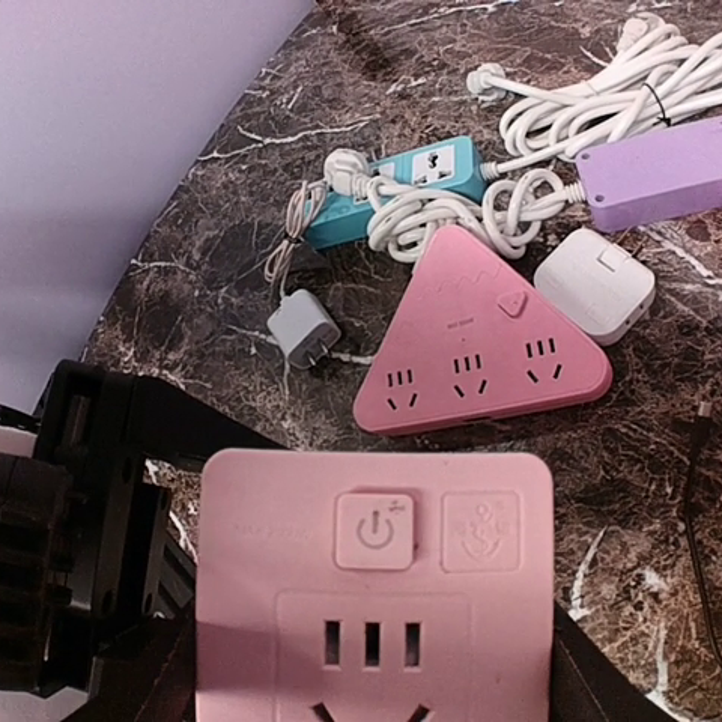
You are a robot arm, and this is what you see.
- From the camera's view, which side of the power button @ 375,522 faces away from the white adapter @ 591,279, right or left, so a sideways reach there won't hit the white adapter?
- left
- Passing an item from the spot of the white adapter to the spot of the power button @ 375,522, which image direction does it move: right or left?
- left
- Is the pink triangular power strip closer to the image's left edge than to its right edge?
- no
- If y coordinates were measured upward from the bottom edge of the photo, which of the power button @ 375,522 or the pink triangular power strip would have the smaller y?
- the power button
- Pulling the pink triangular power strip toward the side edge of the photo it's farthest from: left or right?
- left
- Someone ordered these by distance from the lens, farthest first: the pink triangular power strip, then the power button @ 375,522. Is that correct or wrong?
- correct
